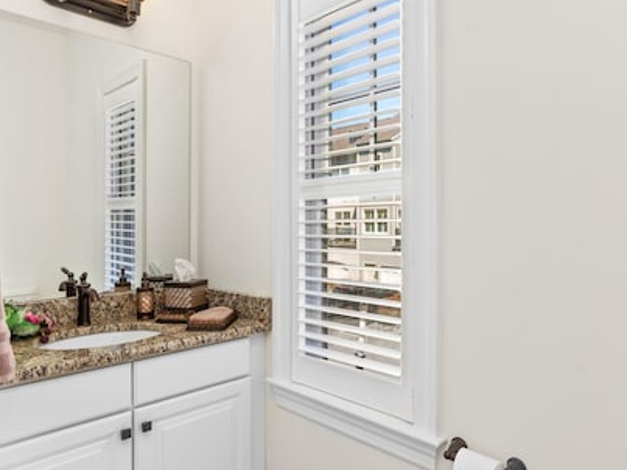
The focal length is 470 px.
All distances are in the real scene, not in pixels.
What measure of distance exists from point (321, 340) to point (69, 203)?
4.15 feet

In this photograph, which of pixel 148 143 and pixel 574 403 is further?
pixel 148 143

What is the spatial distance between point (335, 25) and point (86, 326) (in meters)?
1.60

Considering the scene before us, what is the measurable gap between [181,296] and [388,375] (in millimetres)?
1068

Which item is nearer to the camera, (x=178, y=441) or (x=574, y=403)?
(x=574, y=403)

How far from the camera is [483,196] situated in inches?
54.1

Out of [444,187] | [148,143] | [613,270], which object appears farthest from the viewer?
[148,143]

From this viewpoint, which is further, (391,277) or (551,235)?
(391,277)

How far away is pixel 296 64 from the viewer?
1935mm

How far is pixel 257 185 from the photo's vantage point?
2.15 meters

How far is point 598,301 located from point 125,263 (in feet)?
6.44

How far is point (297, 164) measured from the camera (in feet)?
6.35

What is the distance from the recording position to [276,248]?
2.01 m

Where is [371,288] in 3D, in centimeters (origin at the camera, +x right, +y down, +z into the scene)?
(21, 19, 167)

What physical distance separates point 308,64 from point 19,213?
1322mm

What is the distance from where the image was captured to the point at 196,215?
99.0 inches

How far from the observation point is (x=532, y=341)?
4.17 feet

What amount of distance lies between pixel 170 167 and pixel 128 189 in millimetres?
238

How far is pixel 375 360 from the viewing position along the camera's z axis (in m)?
1.65

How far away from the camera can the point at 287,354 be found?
199cm

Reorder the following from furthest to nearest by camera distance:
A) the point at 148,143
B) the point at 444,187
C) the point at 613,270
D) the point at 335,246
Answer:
1. the point at 148,143
2. the point at 335,246
3. the point at 444,187
4. the point at 613,270

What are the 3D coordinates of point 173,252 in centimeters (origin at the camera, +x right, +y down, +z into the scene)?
(-69, 9, 242)

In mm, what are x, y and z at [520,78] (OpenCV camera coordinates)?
(578, -436, 1289)
